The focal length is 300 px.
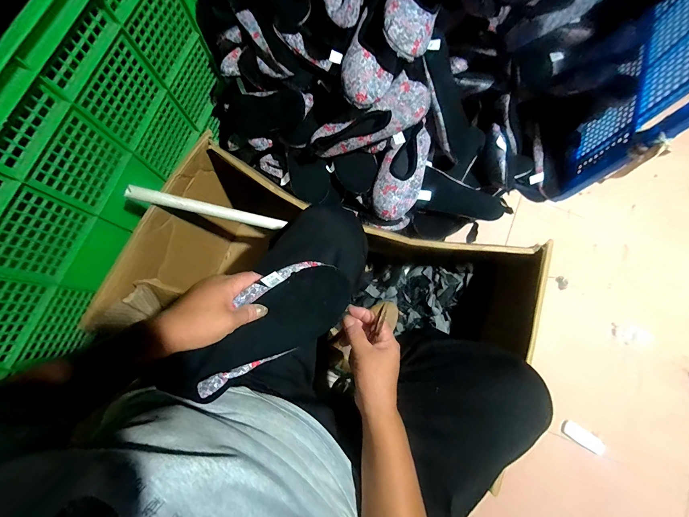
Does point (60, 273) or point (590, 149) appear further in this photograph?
point (590, 149)

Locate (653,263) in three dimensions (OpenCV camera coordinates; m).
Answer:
(0.924, 0.015, 0.911)

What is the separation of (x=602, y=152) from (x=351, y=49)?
704 mm

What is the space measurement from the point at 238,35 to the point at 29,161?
45.1cm

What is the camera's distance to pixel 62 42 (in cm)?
43.5

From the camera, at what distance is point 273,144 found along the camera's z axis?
74.2 centimetres

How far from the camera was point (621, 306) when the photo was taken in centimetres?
86.6

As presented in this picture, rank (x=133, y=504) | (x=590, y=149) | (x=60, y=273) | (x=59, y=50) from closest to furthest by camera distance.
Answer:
(x=133, y=504)
(x=59, y=50)
(x=60, y=273)
(x=590, y=149)

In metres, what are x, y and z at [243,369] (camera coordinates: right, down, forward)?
(-0.131, 0.144, 0.394)

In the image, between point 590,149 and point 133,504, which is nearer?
point 133,504

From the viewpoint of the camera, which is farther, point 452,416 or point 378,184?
point 378,184

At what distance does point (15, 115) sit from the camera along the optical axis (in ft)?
1.36

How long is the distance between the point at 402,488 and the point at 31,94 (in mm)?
696

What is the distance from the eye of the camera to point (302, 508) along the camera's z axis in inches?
10.89

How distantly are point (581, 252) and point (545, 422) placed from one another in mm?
687

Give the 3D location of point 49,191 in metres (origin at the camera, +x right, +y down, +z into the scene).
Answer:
(-0.476, -0.107, 0.492)

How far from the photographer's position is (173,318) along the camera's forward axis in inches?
12.66

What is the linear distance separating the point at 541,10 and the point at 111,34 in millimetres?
847

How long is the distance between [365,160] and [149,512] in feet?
2.12

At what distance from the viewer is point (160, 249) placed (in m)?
0.64

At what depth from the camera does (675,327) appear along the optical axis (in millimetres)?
852

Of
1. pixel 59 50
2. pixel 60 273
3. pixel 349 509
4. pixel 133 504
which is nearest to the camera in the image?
pixel 133 504

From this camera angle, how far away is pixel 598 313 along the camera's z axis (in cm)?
85.8
